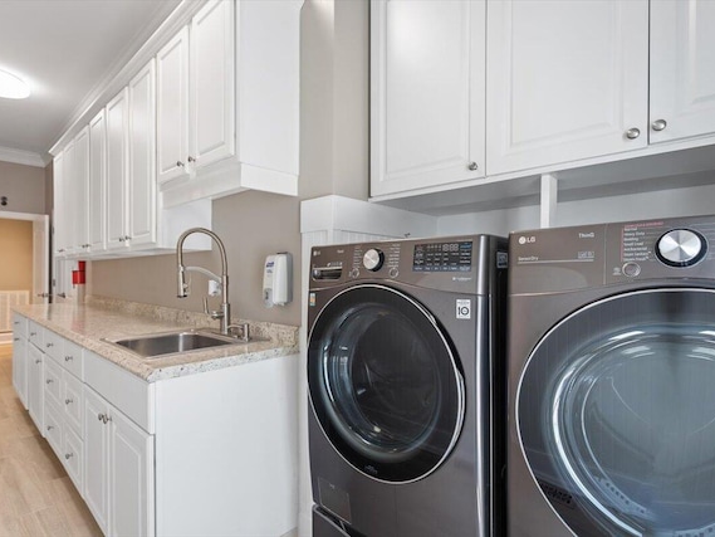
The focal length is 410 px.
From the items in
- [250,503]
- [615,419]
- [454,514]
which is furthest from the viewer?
[250,503]

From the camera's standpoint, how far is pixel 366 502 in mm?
1213

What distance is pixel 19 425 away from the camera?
121 inches

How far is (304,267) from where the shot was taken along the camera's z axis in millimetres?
1701

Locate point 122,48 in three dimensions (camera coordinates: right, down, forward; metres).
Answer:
(-1.61, -1.50, 2.77)

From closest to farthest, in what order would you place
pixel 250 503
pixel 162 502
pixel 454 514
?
pixel 454 514
pixel 162 502
pixel 250 503

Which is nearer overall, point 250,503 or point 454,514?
point 454,514

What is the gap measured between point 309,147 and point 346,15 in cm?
54

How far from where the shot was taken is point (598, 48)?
3.76 feet

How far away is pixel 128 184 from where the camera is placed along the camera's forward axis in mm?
2590

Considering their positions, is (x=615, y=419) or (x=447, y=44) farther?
(x=447, y=44)

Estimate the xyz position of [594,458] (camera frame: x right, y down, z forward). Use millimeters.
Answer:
(471, 377, 824)

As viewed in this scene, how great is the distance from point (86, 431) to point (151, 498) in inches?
29.9

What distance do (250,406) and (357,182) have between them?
3.27 ft

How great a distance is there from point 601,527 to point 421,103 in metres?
1.36

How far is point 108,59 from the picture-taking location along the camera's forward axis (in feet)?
9.60

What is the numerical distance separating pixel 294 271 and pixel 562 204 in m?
1.12

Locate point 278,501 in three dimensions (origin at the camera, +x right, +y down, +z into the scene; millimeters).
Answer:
(-327, 956, 1683)

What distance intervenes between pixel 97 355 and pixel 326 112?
4.56ft

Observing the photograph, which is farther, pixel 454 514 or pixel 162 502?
pixel 162 502

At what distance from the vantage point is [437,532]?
104 centimetres

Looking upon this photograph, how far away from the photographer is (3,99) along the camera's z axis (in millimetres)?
3650

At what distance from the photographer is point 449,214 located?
200cm
